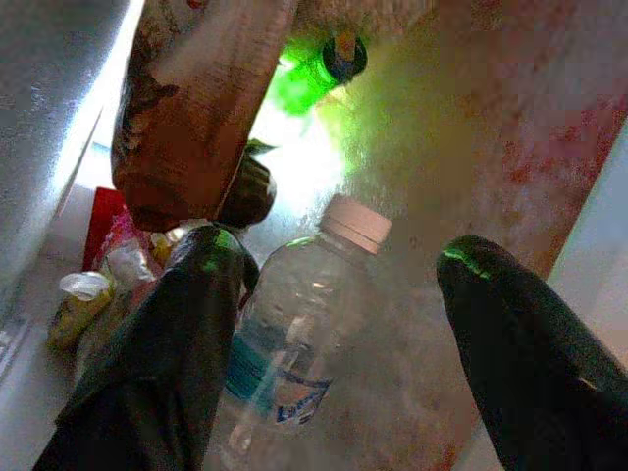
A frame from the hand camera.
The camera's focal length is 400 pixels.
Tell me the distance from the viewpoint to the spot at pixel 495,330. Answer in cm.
7.6 centimetres
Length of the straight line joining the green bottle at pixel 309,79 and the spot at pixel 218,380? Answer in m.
0.340 metres
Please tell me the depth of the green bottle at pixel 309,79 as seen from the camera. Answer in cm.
37.1 centimetres
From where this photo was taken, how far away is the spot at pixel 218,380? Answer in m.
0.075 metres
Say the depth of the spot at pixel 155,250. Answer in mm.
396 millimetres
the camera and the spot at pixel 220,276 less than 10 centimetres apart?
yes
